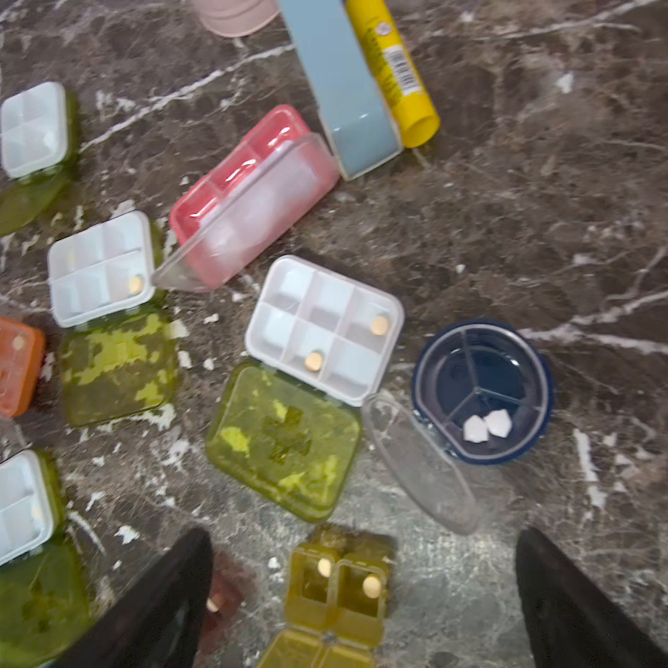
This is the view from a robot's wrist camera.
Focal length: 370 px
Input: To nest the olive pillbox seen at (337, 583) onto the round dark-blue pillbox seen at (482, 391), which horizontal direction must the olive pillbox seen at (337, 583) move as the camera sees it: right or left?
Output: right
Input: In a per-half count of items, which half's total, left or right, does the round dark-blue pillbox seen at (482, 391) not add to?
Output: left
